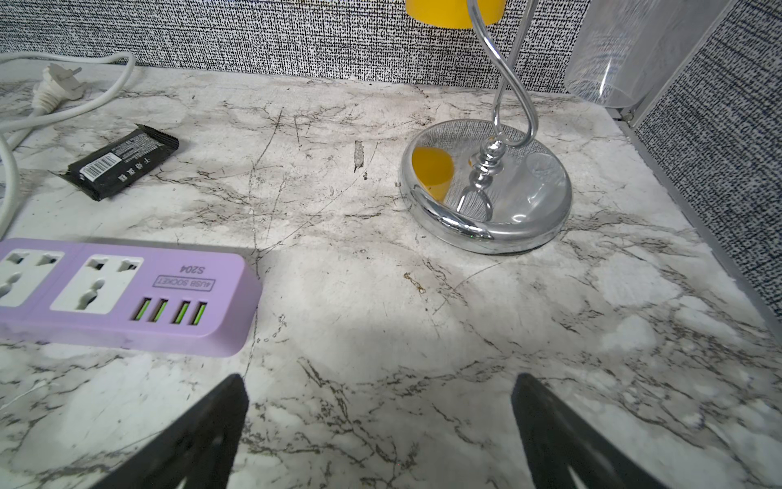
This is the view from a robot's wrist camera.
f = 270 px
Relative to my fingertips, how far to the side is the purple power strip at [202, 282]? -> left: 10 centimeters
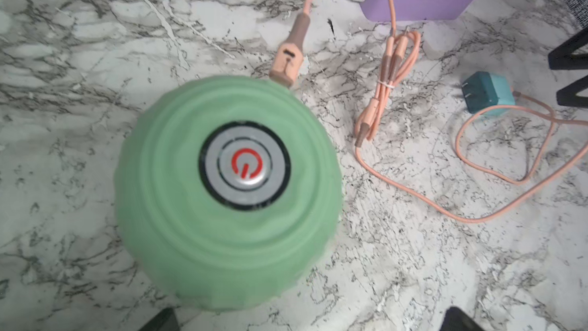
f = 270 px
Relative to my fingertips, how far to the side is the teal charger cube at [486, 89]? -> right: 20 centimeters
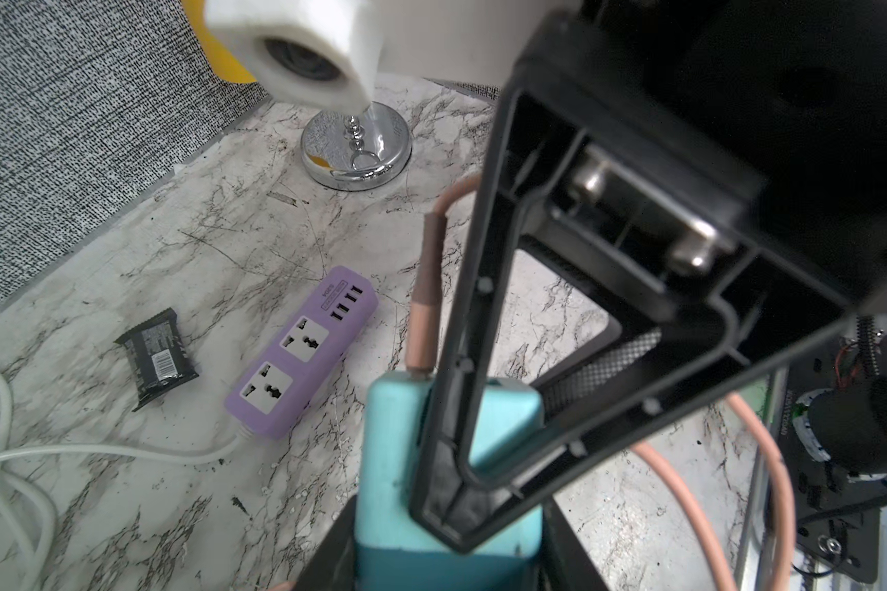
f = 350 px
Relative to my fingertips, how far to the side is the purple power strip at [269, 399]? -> left: 14 centimeters
